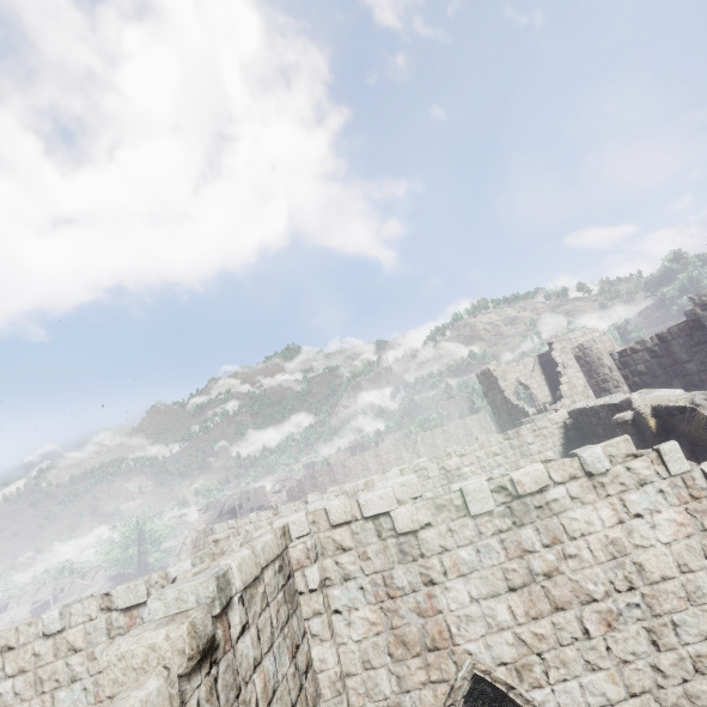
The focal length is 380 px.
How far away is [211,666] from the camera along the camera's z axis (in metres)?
3.75

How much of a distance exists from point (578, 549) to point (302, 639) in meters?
4.45

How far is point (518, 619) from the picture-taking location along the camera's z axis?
229 inches

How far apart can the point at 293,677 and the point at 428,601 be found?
2240mm

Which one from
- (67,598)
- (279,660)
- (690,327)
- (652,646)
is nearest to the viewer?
(279,660)

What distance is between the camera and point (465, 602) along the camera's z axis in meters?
5.99

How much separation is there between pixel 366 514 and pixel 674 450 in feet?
16.6

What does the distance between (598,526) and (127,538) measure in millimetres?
73942

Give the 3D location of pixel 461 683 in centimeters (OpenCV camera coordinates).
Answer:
(161, 492, 570)

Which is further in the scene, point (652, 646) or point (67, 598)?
point (67, 598)

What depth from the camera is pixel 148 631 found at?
3.62m

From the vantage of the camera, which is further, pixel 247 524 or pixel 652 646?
pixel 247 524

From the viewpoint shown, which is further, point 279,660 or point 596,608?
point 596,608

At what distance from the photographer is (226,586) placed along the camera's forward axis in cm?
431

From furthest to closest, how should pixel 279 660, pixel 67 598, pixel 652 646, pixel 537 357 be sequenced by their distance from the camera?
pixel 67 598
pixel 537 357
pixel 652 646
pixel 279 660

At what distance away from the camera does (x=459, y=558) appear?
243 inches

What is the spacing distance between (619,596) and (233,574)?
5609 millimetres

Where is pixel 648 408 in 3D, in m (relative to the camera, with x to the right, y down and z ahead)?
(7.97, 1.50, 10.22)

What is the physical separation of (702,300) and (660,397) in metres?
5.87

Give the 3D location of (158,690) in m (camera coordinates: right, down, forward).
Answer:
(-1.55, 2.69, 3.08)

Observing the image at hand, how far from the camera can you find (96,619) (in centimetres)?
680

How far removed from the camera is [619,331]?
6580cm

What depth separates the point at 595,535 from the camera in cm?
598
